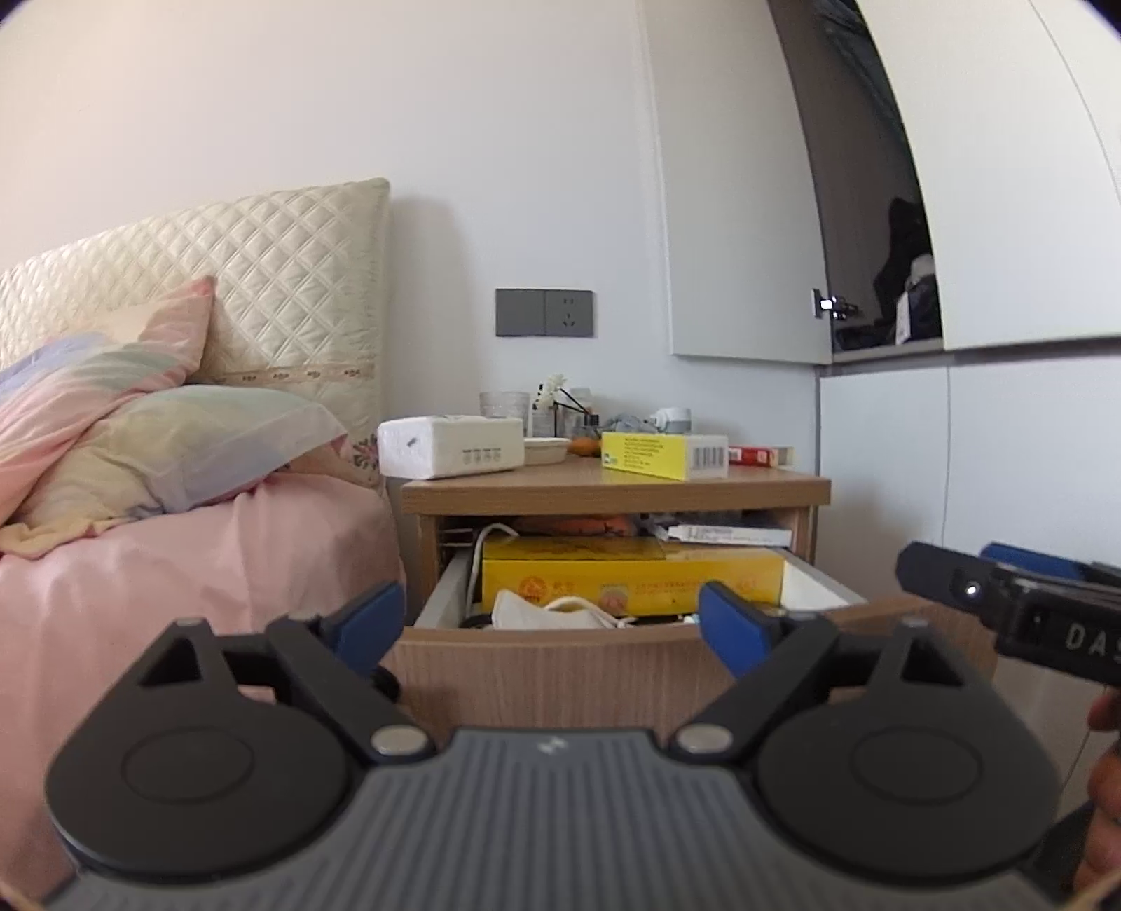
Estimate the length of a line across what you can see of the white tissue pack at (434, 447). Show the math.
Real size ~ 15.9 cm
Endpoints: (380, 449), (525, 445)
Size in the image = sqrt((525 - 380)**2 + (449 - 445)**2) = 145 px
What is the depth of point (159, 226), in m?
0.668
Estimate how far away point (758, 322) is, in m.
0.920
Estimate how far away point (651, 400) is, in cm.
93.3
